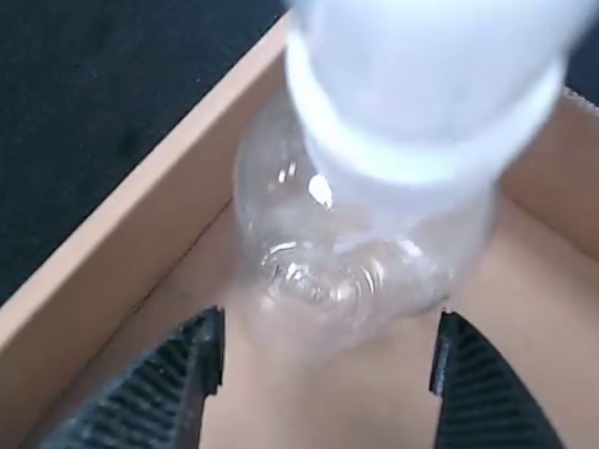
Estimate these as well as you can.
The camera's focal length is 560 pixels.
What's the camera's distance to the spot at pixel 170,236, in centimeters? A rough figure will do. 14 centimeters
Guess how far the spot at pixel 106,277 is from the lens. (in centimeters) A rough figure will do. 13 centimeters
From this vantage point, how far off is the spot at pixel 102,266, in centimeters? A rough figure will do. 12 centimeters
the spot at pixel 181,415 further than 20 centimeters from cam no
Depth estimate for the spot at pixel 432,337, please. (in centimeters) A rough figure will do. 16 centimeters
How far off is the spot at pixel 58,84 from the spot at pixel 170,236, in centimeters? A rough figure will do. 7 centimeters
